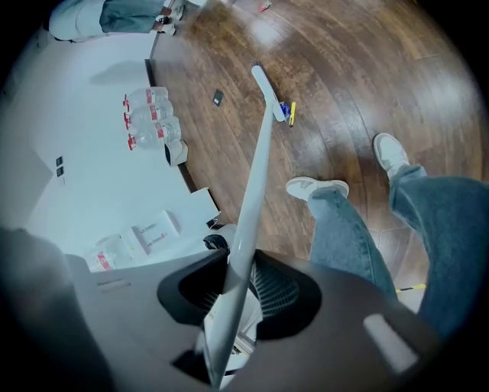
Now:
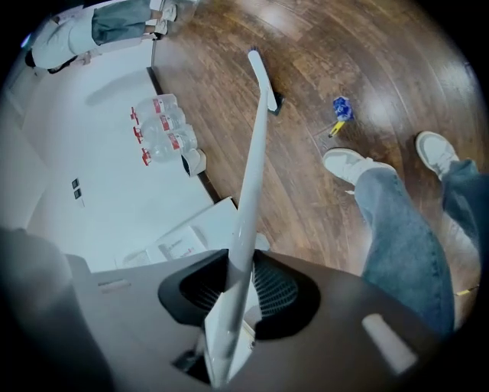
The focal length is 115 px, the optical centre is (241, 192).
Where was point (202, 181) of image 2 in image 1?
[182, 171]
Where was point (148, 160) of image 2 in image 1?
[133, 145]
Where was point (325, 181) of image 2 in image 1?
[285, 164]
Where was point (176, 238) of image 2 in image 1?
[150, 221]
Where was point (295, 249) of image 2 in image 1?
[265, 238]
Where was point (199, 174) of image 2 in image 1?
[179, 165]
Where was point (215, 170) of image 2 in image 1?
[194, 161]
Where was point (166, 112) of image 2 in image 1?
[157, 103]
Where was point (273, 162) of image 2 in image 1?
[243, 150]
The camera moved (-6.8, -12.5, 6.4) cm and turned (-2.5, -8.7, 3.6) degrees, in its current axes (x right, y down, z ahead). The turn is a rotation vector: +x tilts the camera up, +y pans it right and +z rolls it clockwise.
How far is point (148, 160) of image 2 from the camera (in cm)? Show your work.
Same point in image 1: (133, 145)
Lens distortion: too large to triangulate
Depth by eye ≈ 87.1 cm
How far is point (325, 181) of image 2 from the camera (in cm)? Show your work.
Same point in image 1: (285, 164)
Lens distortion: too large to triangulate
Depth by eye ≈ 41.0 cm
